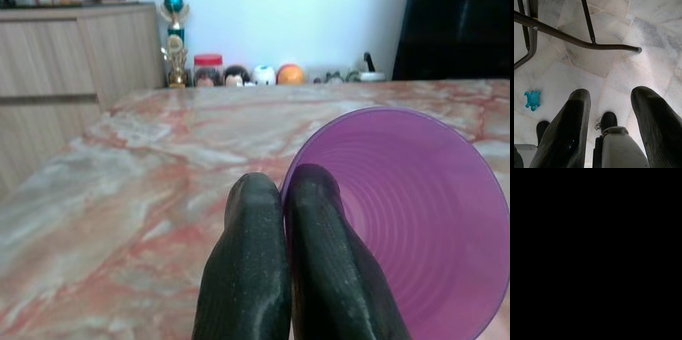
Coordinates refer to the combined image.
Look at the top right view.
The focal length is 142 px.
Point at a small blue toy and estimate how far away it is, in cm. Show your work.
Position in the image: (532, 99)
Edges: (532, 90), (532, 110)
Size in pixels = 110 - 90 = 20 px
Real size ≈ 9.2 cm
Distance from the camera = focal length * real size / size in pixels = 142 * 9.2 / 20 = 65.3 cm
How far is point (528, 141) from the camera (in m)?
0.642
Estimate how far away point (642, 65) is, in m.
0.664
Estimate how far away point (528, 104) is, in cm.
64.9
